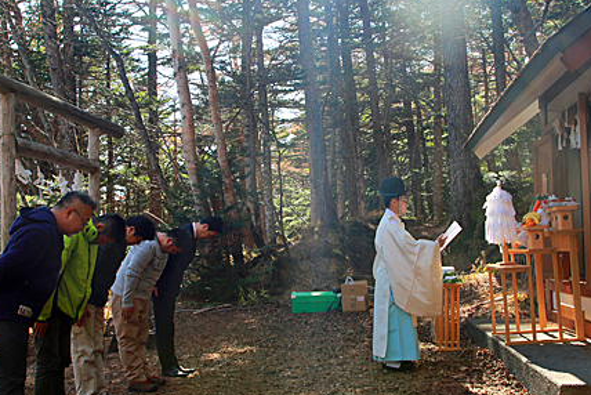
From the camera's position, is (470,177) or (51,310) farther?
(470,177)

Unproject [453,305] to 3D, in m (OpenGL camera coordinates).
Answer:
(1.98, -1.36, -6.88)

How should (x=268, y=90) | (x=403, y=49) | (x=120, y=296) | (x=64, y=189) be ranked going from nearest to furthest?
(x=120, y=296) → (x=64, y=189) → (x=268, y=90) → (x=403, y=49)

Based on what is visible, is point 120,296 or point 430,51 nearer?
point 120,296

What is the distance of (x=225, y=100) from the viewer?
19.6 meters

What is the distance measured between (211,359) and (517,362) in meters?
4.01

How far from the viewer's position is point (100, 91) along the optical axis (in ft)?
57.1

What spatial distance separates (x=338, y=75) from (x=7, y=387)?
20195 mm

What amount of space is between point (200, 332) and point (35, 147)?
4.74m

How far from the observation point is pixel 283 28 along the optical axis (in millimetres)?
23113

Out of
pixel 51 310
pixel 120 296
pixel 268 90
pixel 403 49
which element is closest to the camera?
pixel 51 310

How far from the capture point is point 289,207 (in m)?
31.9

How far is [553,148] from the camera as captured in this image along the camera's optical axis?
6.99 meters

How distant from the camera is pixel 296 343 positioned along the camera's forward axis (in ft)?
27.8

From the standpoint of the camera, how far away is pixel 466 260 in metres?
13.2

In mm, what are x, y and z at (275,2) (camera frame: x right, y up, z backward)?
(-745, 7314, -20776)

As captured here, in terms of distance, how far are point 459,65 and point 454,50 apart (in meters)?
0.38

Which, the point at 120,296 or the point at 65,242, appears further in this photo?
the point at 120,296

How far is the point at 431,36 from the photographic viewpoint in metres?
24.9

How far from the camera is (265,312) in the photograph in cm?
1139

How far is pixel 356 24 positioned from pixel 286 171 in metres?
12.3

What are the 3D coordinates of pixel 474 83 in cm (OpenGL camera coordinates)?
(944, 601, -2907)

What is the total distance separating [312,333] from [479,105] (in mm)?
23023
